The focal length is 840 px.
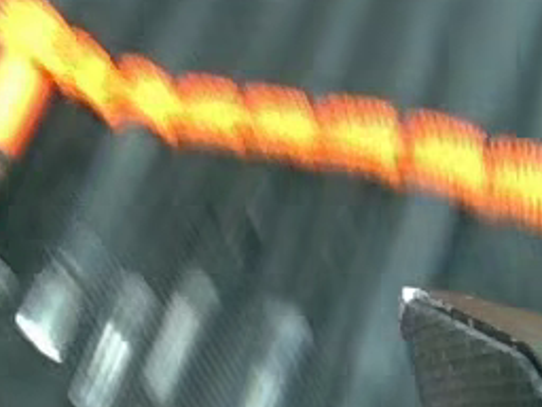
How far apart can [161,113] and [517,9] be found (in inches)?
2.92

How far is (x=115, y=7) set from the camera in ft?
0.629

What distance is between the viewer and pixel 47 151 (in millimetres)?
172

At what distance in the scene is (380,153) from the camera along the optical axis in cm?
16.4

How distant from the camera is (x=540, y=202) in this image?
0.153 meters

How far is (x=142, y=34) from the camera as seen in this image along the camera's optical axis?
0.630 feet

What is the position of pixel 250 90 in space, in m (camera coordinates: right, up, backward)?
(-0.005, 0.024, -0.183)

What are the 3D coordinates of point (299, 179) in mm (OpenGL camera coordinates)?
(5, 5, -167)

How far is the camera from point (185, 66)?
189 mm

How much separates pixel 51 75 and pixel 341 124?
0.062 meters

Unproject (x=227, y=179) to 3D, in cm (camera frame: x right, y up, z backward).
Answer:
(-0.9, 0.5, -17.0)

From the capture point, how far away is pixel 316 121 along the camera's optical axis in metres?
0.173

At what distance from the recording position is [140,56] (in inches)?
7.43

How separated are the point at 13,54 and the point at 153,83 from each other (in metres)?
0.031

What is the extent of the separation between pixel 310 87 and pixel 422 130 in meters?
0.026

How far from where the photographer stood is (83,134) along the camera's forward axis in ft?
0.576
